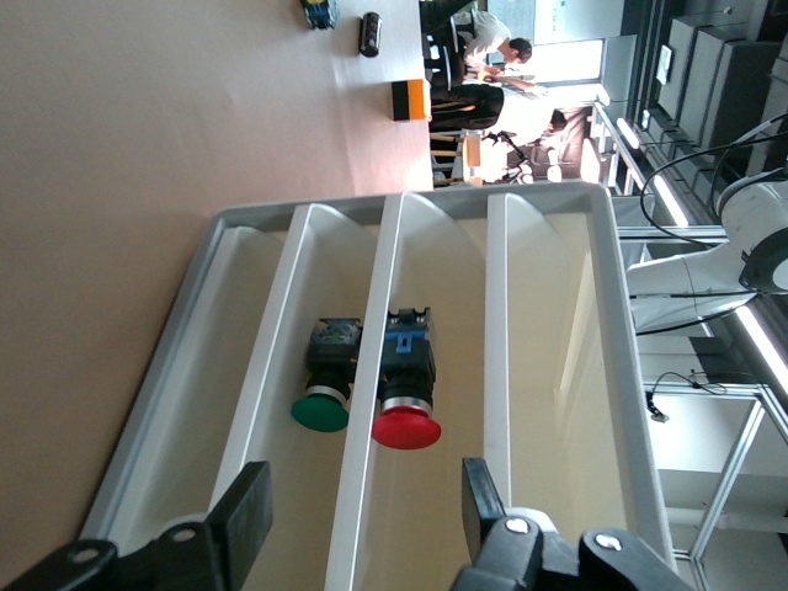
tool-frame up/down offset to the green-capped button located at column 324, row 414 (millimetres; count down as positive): 26
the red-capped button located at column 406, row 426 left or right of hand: right
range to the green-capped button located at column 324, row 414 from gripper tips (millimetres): 156
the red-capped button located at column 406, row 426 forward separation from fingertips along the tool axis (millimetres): 81
